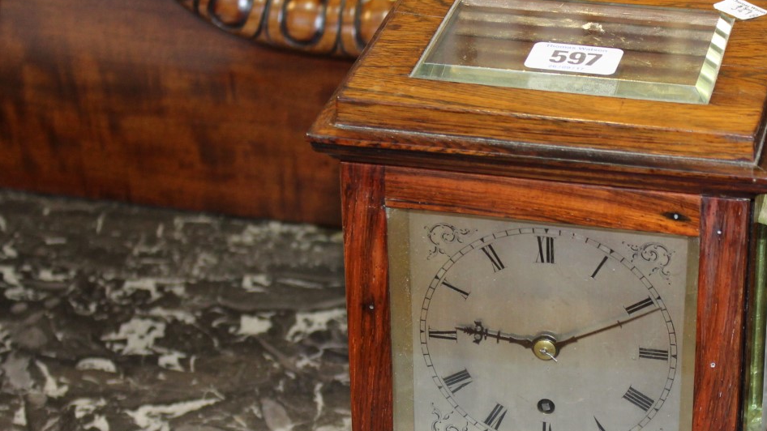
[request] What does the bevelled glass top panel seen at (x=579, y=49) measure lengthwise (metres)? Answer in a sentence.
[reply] Physically, the bevelled glass top panel seen at (x=579, y=49) is about 0.105 m in length.
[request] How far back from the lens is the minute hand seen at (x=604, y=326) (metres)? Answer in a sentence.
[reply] The camera sees the minute hand seen at (x=604, y=326) at a depth of 0.881 m.
